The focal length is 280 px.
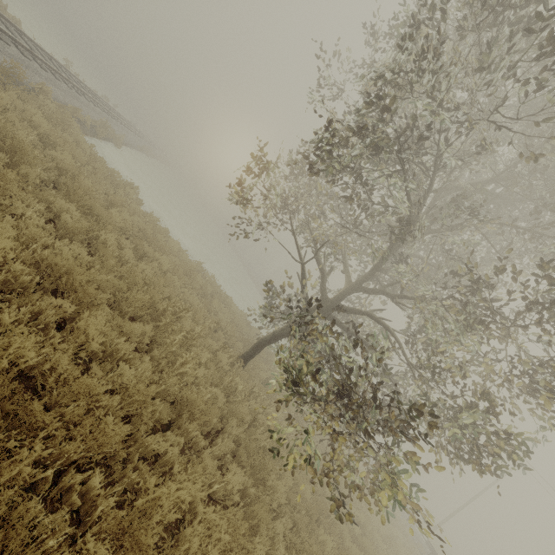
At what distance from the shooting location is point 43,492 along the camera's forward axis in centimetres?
276

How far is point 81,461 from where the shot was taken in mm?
3201

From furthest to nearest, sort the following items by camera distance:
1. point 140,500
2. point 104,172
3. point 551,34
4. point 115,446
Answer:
point 104,172 → point 551,34 → point 115,446 → point 140,500

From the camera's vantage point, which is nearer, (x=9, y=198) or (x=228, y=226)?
(x=9, y=198)

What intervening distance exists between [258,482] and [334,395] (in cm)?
258

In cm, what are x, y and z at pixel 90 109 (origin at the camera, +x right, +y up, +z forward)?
(-1140, 1023, 1692)

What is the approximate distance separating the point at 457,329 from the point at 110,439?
6960mm

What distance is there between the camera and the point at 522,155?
4820 millimetres

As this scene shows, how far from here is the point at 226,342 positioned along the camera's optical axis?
10.9 metres

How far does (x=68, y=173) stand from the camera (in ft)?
24.7

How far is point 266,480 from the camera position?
608 centimetres

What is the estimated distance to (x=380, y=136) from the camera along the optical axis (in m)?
5.61

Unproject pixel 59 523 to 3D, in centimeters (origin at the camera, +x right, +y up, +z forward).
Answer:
(-215, -242, 274)

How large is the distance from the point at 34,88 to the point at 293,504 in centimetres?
1582

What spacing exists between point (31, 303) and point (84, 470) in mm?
2337

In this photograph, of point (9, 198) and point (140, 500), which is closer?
point (140, 500)

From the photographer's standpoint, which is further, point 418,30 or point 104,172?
point 104,172

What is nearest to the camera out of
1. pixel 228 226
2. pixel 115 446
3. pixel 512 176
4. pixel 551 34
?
pixel 115 446

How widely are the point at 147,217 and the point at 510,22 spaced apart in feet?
41.9

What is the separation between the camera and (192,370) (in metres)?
6.12

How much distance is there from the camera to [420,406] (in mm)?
4664

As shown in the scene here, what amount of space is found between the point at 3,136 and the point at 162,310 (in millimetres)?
5281
